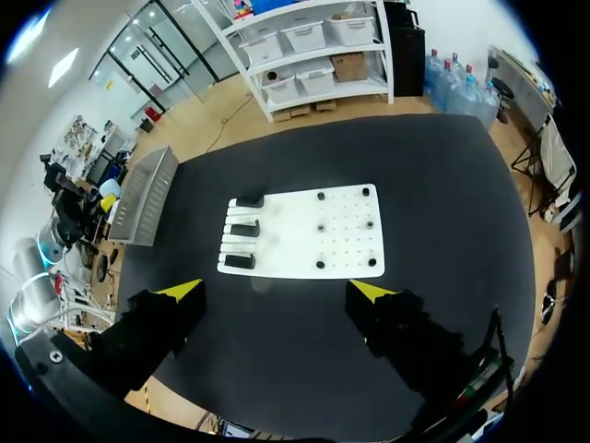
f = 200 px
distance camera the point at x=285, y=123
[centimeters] Maybe 163.5 centimeters.
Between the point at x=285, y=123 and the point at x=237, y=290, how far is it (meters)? About 1.628 meters apart.
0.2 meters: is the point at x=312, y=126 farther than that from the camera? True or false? True.
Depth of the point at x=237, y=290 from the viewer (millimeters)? I'd estimate 332 millimeters.
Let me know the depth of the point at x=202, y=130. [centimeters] Depth: 216.3 centimeters.
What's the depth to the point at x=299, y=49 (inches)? It's about 40.4 inches away.
